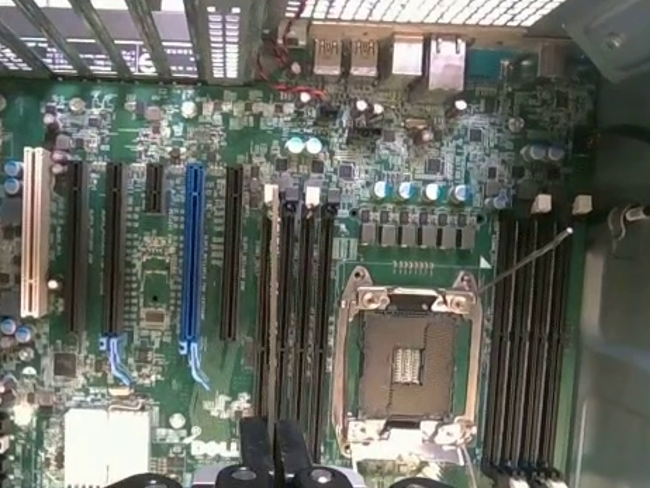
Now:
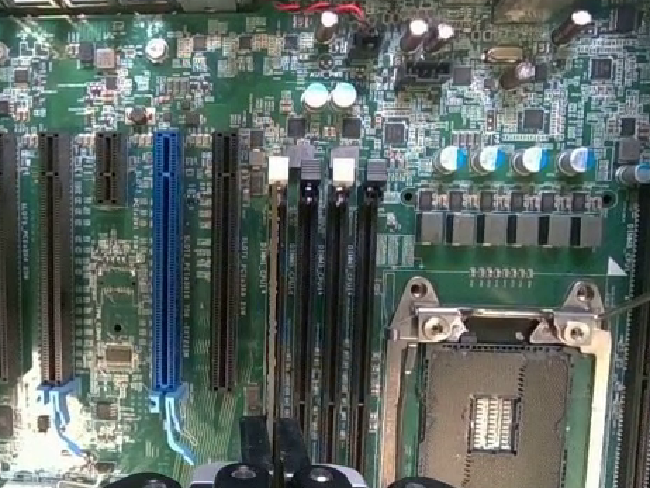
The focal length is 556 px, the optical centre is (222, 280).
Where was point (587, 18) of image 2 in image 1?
[464, 105]
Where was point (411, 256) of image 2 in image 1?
[355, 252]
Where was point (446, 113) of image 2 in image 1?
[379, 159]
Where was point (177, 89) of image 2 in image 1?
[202, 136]
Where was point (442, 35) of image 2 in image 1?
[376, 111]
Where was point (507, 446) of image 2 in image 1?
[416, 380]
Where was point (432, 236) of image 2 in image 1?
[369, 240]
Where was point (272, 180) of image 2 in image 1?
[266, 200]
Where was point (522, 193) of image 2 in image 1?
[427, 213]
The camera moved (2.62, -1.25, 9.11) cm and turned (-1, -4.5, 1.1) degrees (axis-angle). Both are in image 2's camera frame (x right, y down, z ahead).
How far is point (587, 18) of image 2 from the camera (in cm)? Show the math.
Match in image 1: (464, 105)
Lens distortion: small
Corrected for the turn = (464, 105) rotated by (1, 4.5, -1.1) degrees = (516, 82)
Disparity in x = 516 - 587 = -71 px
Pixels from centre = 516 - 222 = 294 px
Depth = (focal length × move right - pixels from centre × move ahead) / disparity = (556 × 2.62 - 294 × 9.11) / (-71) = (1456.72 - 2678.34) / (-71) = -1221.62 / (-71) = 17.2 cm
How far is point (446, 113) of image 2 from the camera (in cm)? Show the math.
Match in image 1: (379, 159)
Lens distortion: small
Corrected for the turn = (379, 159) rotated by (1, 4.5, -1.1) degrees = (426, 142)
Disparity in y = 142 - 113 = 29 px
Pixels from centre = 142 - 280 = -138 px
Depth = (focal length × move down - pixels from centre × move ahead) / disparity = (556 × (-1.25) - (-138) × 9.11) / 29 = (-695 - (-1257.18)) / 29 = 562.18 / 29 = 19.4 cm
